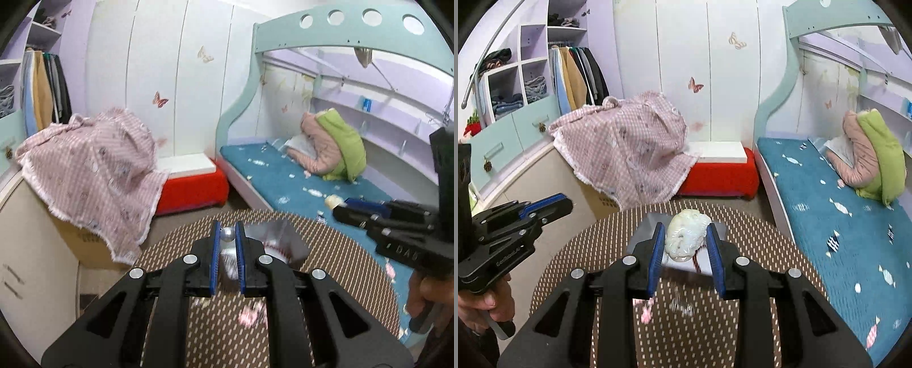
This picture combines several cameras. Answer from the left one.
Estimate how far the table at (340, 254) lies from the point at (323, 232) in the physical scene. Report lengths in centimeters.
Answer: approx 7.8 cm
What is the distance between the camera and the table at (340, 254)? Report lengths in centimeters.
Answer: 30.9 cm from the camera.
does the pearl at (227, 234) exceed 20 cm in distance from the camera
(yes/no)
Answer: no
